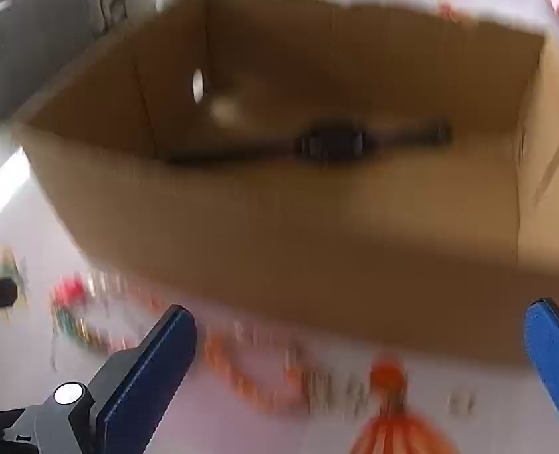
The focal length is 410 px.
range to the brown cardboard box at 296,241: 16.3 cm
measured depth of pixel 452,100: 34.2 cm
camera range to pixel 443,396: 20.9 cm
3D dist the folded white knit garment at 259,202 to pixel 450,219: Not visible
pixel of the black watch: 329,145
